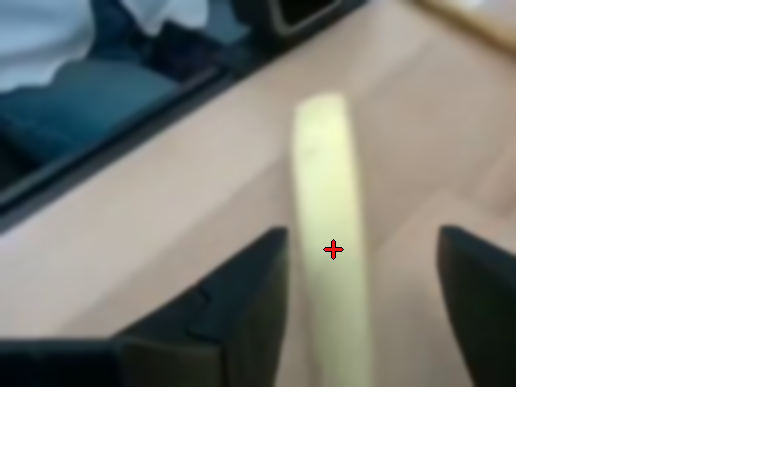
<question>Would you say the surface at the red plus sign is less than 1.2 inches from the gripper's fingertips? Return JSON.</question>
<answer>{"result": true}</answer>
